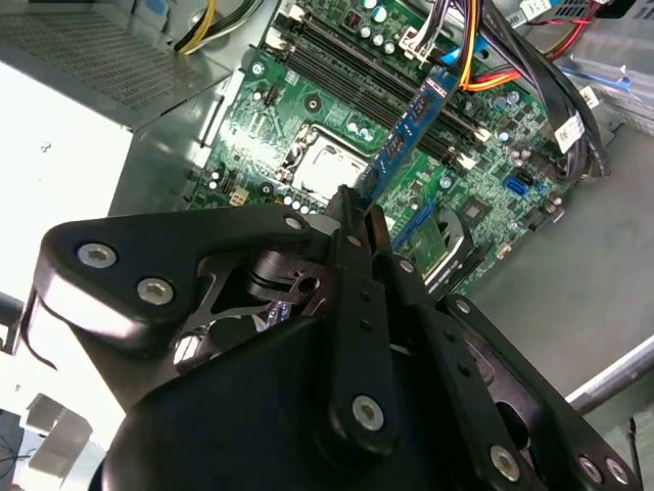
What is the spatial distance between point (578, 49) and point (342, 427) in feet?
0.736

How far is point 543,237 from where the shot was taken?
0.306 meters

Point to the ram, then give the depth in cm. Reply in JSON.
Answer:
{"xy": [409, 134], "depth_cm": 15.1}

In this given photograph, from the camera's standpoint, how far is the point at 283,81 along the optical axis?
0.906ft

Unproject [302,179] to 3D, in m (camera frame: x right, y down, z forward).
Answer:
(-0.017, -0.047, 0.306)

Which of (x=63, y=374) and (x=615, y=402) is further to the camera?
(x=615, y=402)

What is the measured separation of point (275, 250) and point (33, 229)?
0.136 meters

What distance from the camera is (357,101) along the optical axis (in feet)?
0.900

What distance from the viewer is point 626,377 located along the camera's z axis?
18.5 centimetres

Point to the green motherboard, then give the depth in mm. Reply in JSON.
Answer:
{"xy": [308, 114], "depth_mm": 286}

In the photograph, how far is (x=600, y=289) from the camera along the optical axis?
9.53 inches

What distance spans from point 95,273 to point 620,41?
0.219 m

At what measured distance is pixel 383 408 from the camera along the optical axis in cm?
6.8

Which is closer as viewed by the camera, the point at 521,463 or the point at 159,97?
the point at 521,463

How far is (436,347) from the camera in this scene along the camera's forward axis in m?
0.090

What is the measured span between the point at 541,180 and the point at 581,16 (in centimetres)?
12.3

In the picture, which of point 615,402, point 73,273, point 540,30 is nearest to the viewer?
point 73,273

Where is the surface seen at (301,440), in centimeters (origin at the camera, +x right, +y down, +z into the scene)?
(-0.4, 3.2, 6.4)

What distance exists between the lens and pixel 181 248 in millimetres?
87
